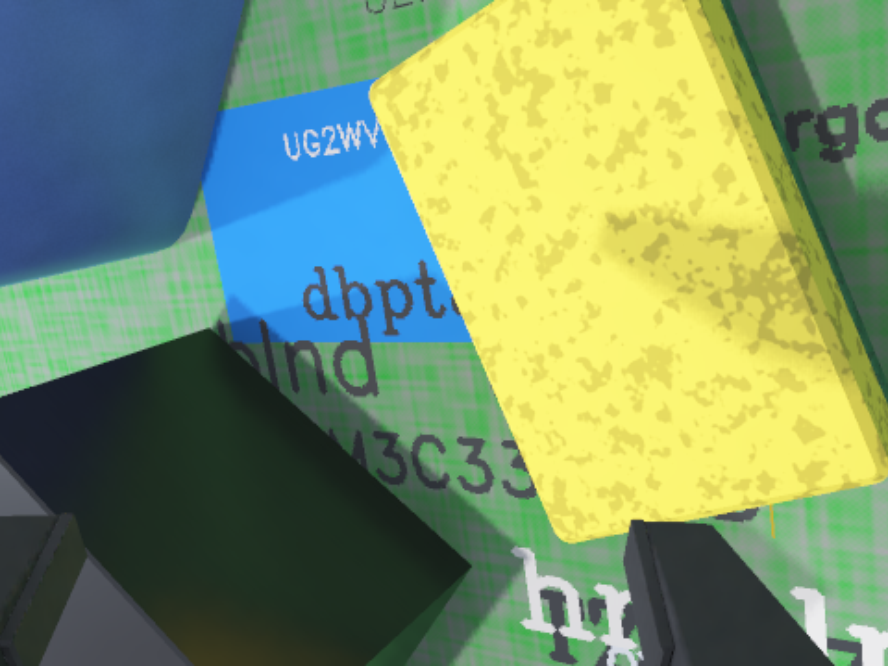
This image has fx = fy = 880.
Lateral offset direction of the sponge at (637, 261) relative to the TCP: left or right? The lateral correction needed for the sponge at (637, 261) is to the right.
How far is it from the fingertips to the box at (200, 517)? I need it in mm. Roughly is fine. The box at (200, 517) sits 126 millimeters from the gripper's fingertips.
how far left-right is point (746, 63) relative to the hand
I need it in mm. Roughly is fine. Lining my fingers up with point (746, 63) takes a sideways move of 67 millimeters to the right.
tool tip to point (768, 187), distance please
I need it in mm. Roughly is fine. Right now, point (768, 187) is 97 millimeters from the gripper tips.
camera to the sponge at (637, 261) distance pls
I need it in mm. Roughly is fine. The photo places the sponge at (637, 261) at a depth of 168 millimeters.
Would point (746, 63) remain out ahead of the end effector after it moves 40 millimeters forward? yep
